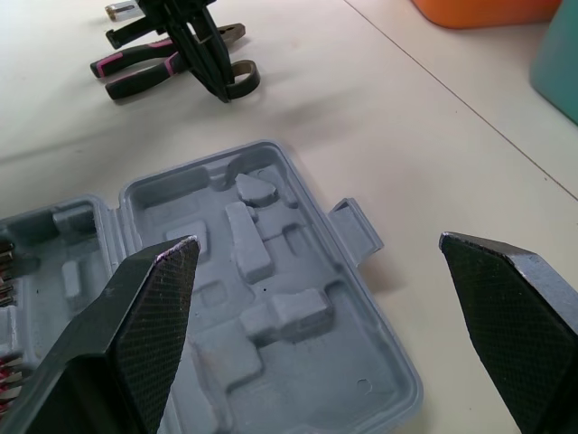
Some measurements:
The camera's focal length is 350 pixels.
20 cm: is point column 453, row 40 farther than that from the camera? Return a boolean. true
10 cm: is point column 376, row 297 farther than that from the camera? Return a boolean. true
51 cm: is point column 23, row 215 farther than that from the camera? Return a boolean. false
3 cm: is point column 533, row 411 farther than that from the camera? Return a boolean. true
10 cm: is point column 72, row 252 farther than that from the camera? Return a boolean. true
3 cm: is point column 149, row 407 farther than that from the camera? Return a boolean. true
